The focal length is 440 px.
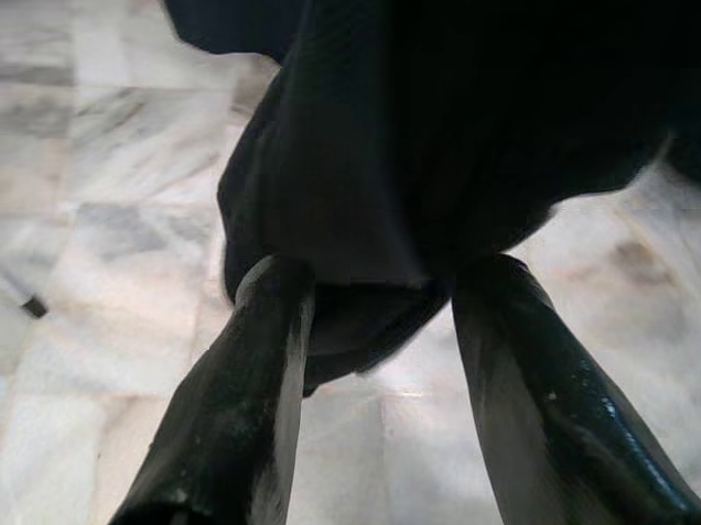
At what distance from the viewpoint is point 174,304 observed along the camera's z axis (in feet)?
2.463

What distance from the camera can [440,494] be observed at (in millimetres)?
641

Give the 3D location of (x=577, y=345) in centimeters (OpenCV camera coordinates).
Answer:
(3.4, 1.2, 6.6)

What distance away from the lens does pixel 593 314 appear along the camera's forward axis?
31.51 inches

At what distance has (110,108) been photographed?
92.6cm

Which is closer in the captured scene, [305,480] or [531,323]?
[531,323]

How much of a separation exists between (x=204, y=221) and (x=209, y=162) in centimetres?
13.5

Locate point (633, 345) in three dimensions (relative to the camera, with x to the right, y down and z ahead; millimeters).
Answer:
(509, 149, 782)

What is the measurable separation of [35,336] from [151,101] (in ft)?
1.725

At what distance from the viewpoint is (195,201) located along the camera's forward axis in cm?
83.9

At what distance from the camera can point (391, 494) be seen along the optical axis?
2.098ft

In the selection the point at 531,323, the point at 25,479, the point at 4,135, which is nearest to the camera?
the point at 531,323

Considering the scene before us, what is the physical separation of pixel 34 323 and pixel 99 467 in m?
0.270

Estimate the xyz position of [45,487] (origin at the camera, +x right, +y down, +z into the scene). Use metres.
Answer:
(-0.432, 0.319, 0.616)

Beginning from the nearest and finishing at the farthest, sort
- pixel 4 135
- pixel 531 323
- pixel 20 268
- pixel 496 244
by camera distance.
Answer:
pixel 531 323
pixel 496 244
pixel 20 268
pixel 4 135

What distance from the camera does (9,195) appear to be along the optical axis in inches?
32.59

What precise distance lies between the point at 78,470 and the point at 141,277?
30.9 cm

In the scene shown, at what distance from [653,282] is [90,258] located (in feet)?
3.423

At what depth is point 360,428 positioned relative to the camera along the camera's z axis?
68.0 cm

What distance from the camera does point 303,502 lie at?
0.635 metres

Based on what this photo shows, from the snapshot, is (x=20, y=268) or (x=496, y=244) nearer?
(x=496, y=244)

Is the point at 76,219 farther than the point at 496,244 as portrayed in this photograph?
Yes

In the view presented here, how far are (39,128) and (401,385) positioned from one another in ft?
2.904
